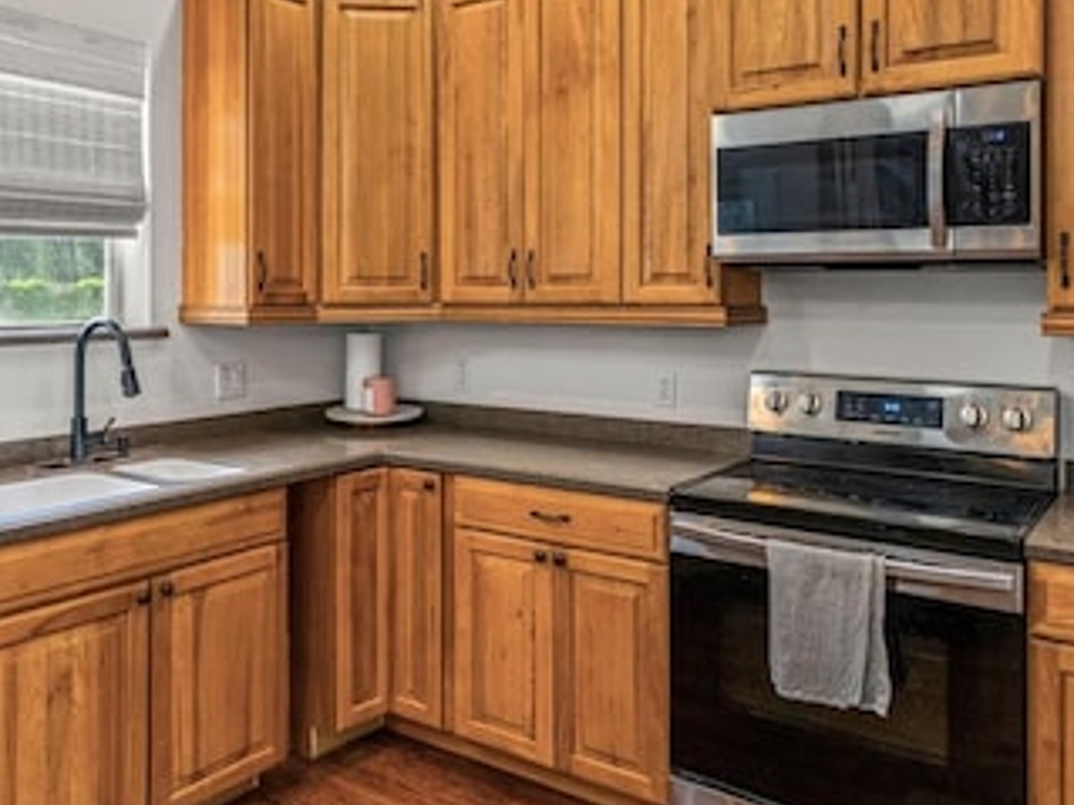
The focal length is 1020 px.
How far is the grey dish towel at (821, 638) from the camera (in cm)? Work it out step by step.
Opposite edges: (830, 547), (831, 709)
Physical span ≈ 36.5 cm
Span in the image = √((831 - 830)² + (709 - 547)²) = 162 px
Depth = focal length · physical span / span in the image = 1020 · 36.5 / 162 = 229.8 cm
